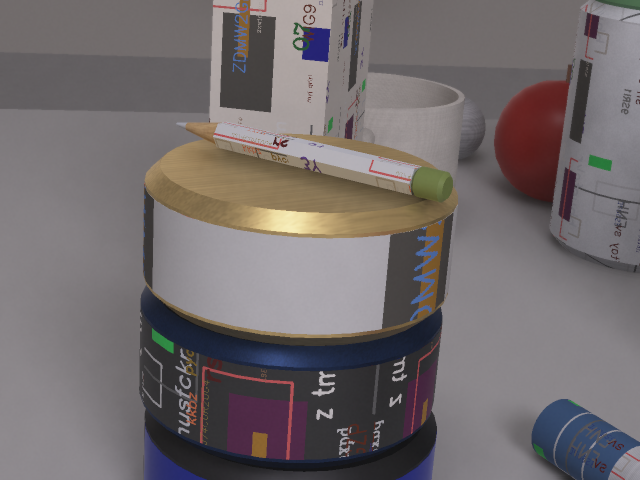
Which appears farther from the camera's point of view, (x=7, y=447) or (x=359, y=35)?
(x=359, y=35)

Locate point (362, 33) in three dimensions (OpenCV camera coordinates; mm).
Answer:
(17, -80, 435)

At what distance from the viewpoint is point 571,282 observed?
0.533 meters

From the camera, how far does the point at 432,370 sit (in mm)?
306

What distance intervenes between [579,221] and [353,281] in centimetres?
31.1

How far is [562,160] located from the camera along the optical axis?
0.569 metres

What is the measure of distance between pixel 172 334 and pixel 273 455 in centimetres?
4.0

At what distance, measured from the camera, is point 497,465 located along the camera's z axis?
0.367 metres

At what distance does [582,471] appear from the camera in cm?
34.9

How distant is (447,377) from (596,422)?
82mm

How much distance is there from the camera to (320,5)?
363 mm

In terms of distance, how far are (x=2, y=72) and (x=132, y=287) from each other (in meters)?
4.082

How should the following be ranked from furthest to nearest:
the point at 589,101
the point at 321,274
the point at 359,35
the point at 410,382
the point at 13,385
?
the point at 589,101, the point at 359,35, the point at 13,385, the point at 410,382, the point at 321,274

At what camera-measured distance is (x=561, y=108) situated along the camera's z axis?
24.43 inches

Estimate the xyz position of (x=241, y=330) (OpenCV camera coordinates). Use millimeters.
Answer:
(-19, 22, 275)

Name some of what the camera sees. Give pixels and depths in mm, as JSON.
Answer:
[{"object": "pencil", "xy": [327, 159], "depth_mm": 294}]

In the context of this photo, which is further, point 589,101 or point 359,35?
point 589,101

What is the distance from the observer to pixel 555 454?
0.358 meters
